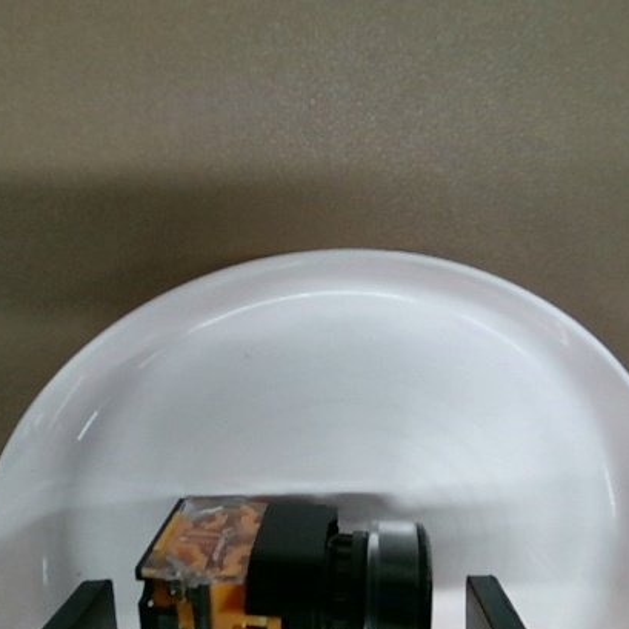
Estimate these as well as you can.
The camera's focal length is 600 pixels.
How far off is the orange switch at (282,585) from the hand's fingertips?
1.3 inches.
